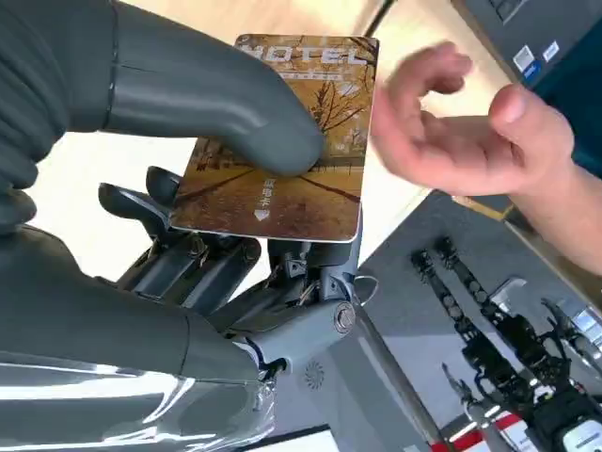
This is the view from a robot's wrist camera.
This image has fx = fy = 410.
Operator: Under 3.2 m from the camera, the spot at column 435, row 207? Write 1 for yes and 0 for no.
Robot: 1
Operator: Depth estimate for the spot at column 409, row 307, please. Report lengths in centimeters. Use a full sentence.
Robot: Seen from the camera, the spot at column 409, row 307 lies at a depth of 264.0 cm.
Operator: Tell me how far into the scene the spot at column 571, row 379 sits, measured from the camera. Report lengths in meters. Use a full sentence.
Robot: The camera is separated from the spot at column 571, row 379 by 1.741 m.
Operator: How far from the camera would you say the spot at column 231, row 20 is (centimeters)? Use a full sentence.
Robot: In this image, the depth of the spot at column 231, row 20 is roughly 26.6 cm.
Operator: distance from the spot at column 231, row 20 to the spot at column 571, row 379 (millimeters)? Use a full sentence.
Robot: Measured point to point, the spot at column 231, row 20 and the spot at column 571, row 379 are 2097 mm apart.
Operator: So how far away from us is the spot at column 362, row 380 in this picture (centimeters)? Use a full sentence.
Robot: The z-distance from the camera to the spot at column 362, row 380 is 136.4 cm.
